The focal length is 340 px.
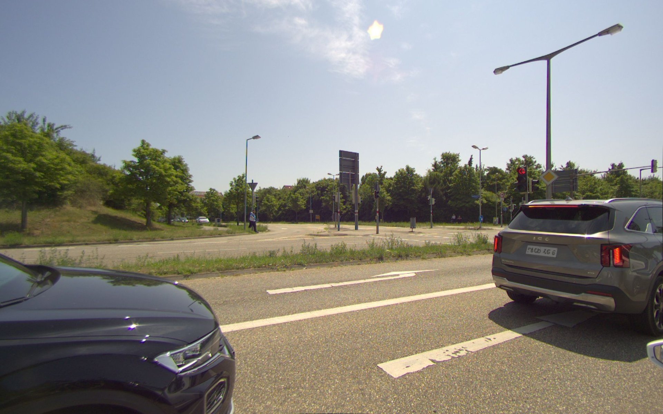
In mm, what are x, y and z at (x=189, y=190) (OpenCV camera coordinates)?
(-16399, -2038, 38532)

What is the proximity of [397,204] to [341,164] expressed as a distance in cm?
3367

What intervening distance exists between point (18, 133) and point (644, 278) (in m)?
27.8

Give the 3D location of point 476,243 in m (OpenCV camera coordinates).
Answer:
(5.39, 1.25, 12.90)

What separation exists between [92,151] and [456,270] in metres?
44.2

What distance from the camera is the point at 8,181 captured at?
1873 centimetres

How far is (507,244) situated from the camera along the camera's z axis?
500 centimetres

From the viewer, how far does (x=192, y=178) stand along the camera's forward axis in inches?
1561

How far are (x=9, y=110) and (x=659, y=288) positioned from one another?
139 feet

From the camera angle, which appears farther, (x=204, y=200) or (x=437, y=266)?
(x=204, y=200)

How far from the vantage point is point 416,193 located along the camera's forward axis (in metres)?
62.0

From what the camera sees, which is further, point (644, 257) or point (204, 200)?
point (204, 200)

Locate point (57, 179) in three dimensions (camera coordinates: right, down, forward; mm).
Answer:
(-17006, -1782, 20904)

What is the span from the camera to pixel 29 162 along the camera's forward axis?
18.8 metres

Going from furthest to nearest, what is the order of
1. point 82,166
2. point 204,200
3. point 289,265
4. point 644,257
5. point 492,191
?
1. point 492,191
2. point 204,200
3. point 82,166
4. point 289,265
5. point 644,257

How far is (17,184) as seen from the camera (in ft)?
63.2

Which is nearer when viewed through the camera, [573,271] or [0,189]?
[573,271]

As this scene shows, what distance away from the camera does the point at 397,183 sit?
2410 inches

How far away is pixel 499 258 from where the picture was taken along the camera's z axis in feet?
16.9

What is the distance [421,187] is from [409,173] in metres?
3.68

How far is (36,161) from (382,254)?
2168cm

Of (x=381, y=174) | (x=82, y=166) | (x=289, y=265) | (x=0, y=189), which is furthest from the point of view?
(x=381, y=174)

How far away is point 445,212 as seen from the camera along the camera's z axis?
5907cm
